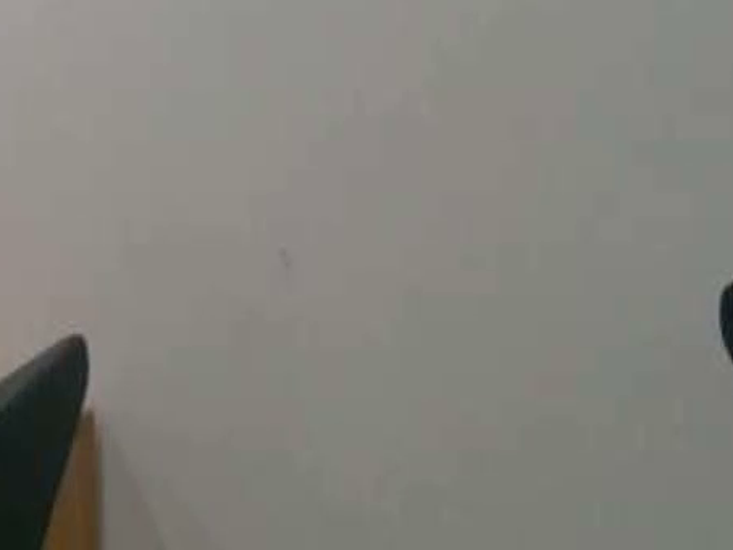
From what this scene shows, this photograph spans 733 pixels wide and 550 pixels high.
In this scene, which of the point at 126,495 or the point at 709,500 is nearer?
the point at 709,500

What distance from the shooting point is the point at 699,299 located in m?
0.57

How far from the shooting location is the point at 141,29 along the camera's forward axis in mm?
661

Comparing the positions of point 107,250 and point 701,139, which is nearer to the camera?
point 701,139

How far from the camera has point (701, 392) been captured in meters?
0.57

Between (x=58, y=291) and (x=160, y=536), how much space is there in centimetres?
18.5

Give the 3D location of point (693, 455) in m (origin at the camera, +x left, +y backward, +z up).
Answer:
(-0.236, -0.573, -0.098)

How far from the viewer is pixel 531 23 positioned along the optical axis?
587 mm

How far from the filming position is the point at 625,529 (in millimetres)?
586

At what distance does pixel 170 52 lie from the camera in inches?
25.78

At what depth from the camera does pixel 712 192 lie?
0.56 metres

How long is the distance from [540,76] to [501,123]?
0.04 m

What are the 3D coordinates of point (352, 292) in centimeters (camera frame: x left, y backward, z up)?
(1.1, -62.6, -1.0)

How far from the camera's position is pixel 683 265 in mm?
569

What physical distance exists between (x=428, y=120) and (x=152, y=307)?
26.3 centimetres

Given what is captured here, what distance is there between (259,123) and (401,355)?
18.2 centimetres

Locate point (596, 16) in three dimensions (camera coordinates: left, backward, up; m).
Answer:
(-0.168, -0.576, 0.142)

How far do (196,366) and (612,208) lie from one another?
1.137 ft

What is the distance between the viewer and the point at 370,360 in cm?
62.5

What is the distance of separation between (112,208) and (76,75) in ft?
0.31
